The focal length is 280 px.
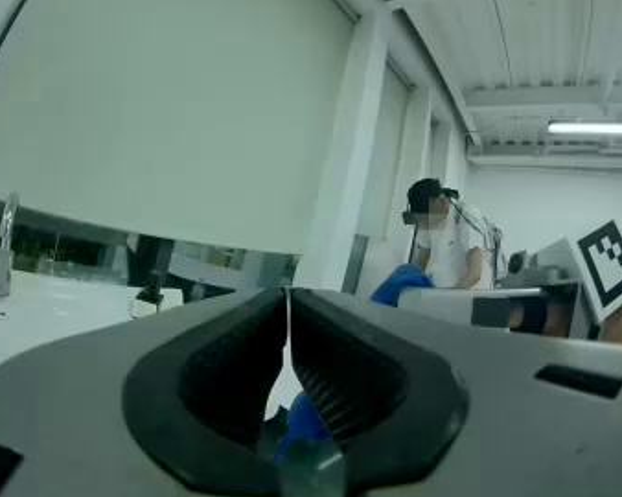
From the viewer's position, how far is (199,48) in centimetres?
80.2

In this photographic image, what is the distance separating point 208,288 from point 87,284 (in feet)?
3.563

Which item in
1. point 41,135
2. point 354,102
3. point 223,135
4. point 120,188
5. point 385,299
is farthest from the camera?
point 354,102

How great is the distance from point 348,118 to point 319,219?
0.621m

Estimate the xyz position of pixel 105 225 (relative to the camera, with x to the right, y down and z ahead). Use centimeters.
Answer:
(-66.4, -3.7, 77.8)

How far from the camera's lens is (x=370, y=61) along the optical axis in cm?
143.0

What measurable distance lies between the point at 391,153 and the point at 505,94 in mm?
1597

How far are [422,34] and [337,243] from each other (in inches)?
66.19

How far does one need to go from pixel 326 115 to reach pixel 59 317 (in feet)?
4.938

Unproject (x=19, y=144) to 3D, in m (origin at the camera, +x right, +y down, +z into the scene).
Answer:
(-0.826, -0.226, 0.503)

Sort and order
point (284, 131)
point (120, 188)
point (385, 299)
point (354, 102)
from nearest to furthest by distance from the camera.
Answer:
point (385, 299)
point (120, 188)
point (284, 131)
point (354, 102)

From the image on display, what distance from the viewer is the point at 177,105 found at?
2.711 feet

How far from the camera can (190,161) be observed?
3.077 ft

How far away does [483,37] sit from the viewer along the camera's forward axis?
169.9 cm

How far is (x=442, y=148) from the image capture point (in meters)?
2.959

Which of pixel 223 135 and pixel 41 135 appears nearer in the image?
pixel 41 135

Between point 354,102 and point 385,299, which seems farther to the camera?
point 354,102

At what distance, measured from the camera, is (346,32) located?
142.2 cm

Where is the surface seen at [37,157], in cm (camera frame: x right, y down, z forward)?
(-79.0, -20.3, 55.5)

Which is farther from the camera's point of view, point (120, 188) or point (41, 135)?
point (120, 188)

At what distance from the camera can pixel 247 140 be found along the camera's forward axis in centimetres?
110.8

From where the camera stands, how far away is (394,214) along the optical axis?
2.407 metres

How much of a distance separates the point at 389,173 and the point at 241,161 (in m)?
1.539
